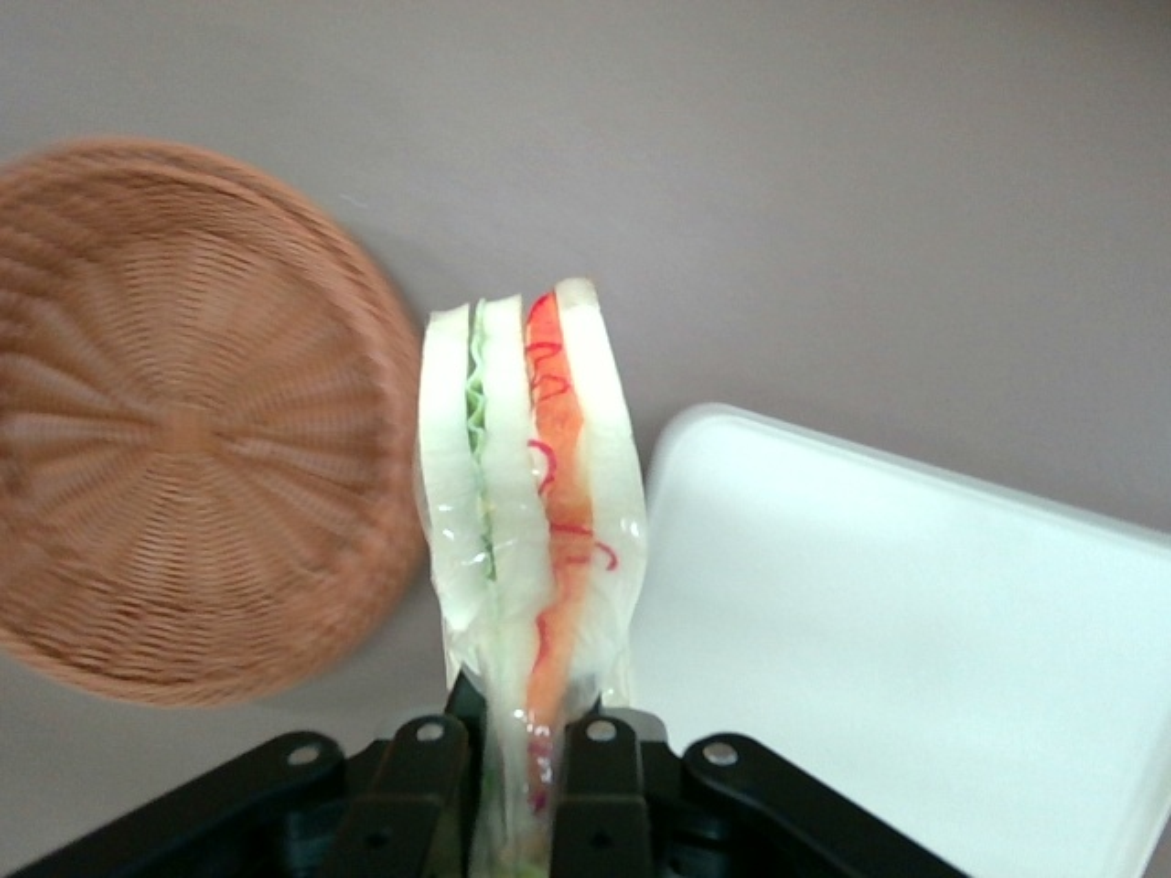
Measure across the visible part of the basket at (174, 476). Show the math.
True size ≈ 28.5 cm
Edges: (211, 154), (211, 705)
Size in pixels = 705 − 154 = 551 px
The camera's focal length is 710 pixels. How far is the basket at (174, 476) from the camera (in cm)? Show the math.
Distance = focal length × true size ÷ size in pixels = 710 × 28.5 ÷ 551 = 36.7 cm
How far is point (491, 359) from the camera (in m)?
0.16
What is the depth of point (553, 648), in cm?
13.0
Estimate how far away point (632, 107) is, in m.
0.39
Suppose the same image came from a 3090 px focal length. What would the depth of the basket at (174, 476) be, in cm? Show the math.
Distance = focal length × true size ÷ size in pixels = 3090 × 28.5 ÷ 551 = 159.8 cm
